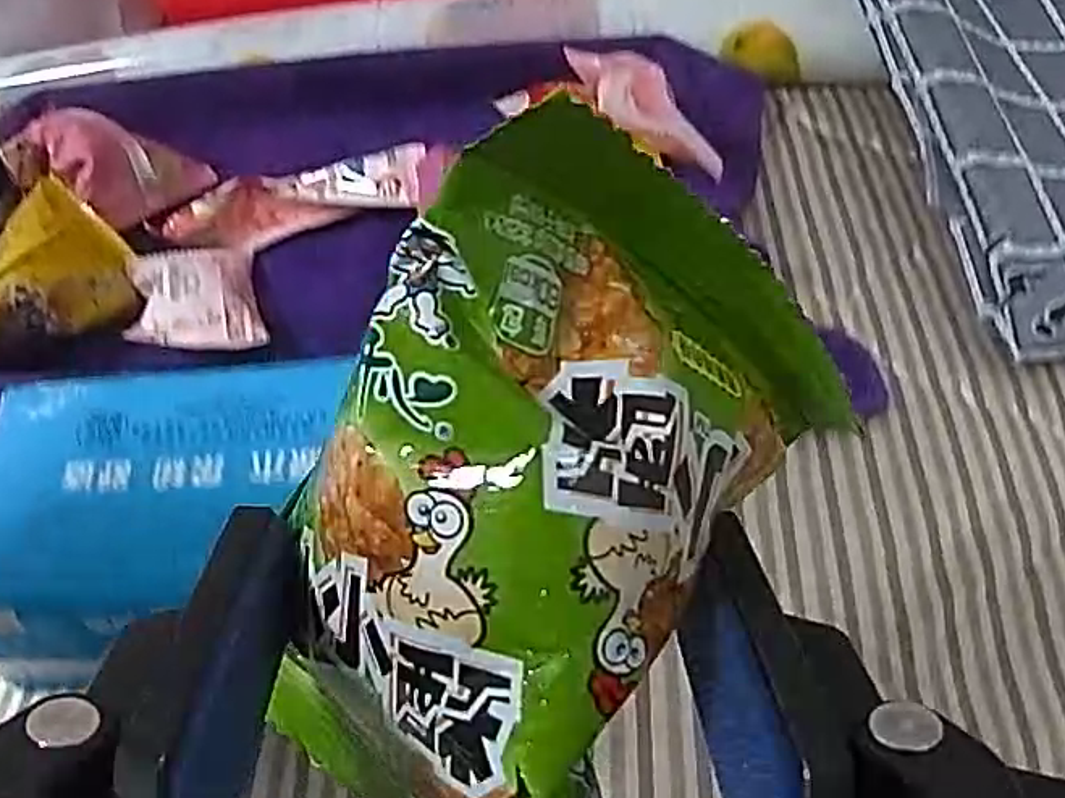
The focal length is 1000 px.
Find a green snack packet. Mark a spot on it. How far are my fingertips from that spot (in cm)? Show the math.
Where the fingertips would meet: at (494, 558), depth ~ 12.9 cm
Green snack packet: at (585, 369), depth ~ 9.3 cm
Forward = object depth - fingertip depth = 9.3 - 12.9 = -3.6 cm
Right of the fingertips ~ 0.8 cm
Down from the fingertips ~ -2.8 cm
Distance = sqrt(forward**2 + right**2 + down**2) = sqrt((-3.6)**2 + 0.8**2 + (-2.8)**2) = 4.6 cm
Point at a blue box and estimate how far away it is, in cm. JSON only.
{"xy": [101, 493], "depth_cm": 26.1}
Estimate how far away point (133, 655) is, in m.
0.083
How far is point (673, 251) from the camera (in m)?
0.102
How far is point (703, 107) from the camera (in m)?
0.426
